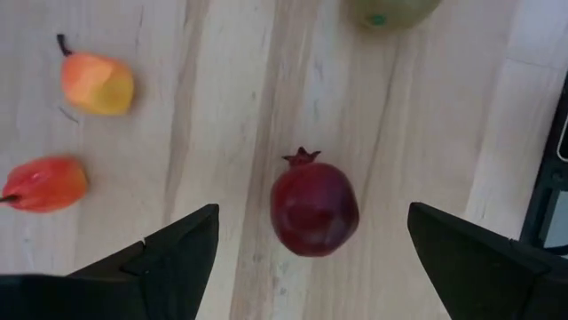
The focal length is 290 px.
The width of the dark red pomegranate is 42 mm.
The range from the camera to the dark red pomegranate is 130 mm.
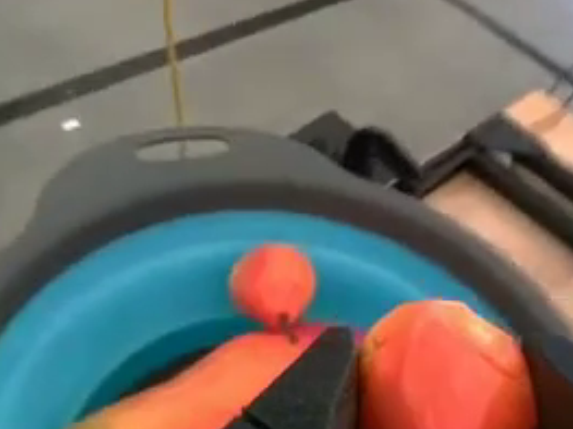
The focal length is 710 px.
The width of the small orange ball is 30 mm.
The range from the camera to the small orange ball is 243 mm.
